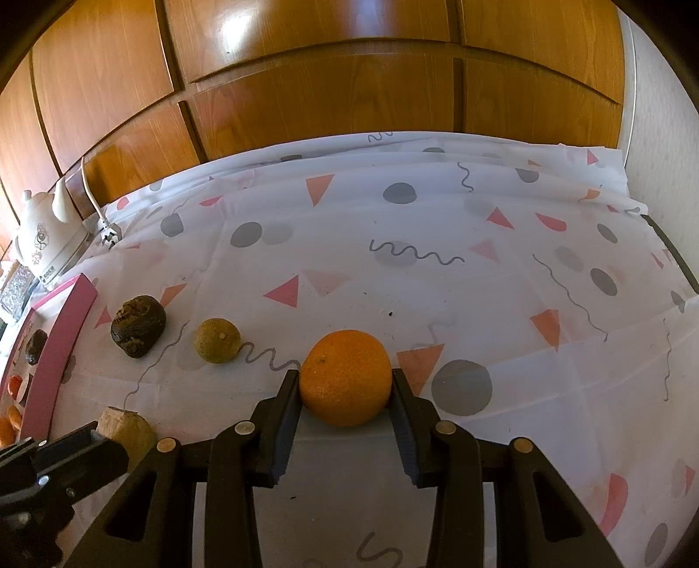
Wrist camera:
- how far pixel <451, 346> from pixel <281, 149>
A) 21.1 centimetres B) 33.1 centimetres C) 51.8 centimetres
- B
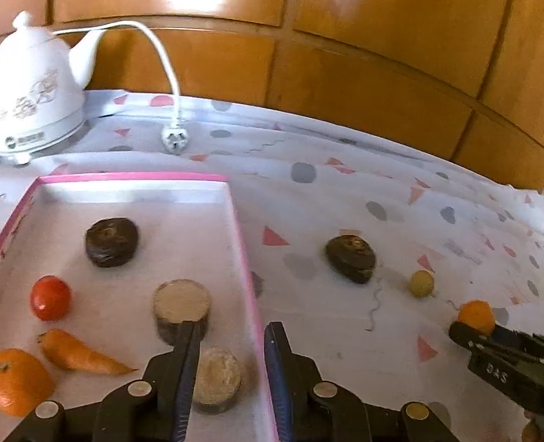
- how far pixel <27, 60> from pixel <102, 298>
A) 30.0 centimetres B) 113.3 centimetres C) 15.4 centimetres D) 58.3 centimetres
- A
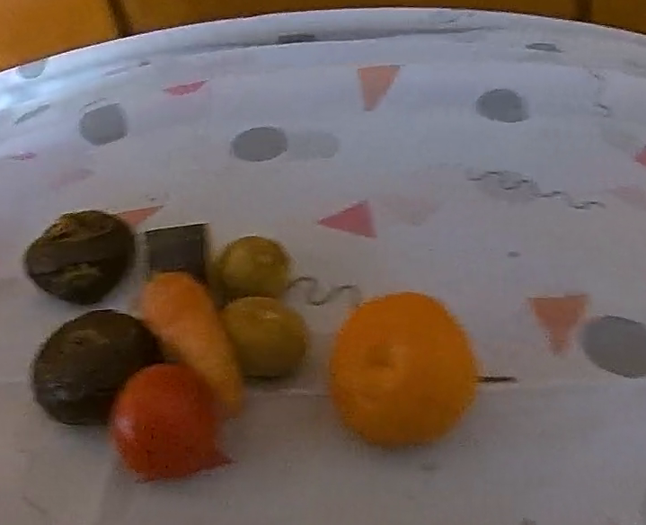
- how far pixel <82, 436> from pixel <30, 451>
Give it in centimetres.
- 1.8 centimetres
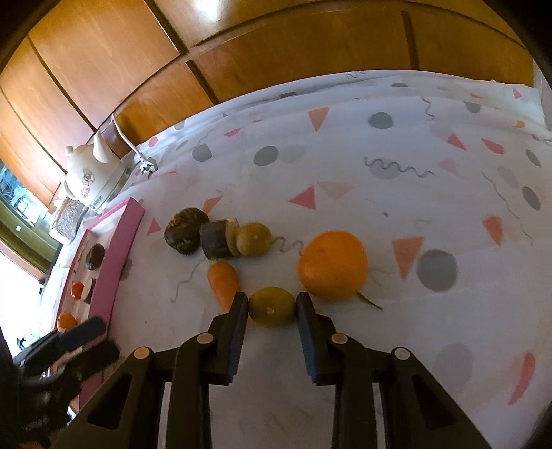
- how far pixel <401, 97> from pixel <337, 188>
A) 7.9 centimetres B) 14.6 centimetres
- B
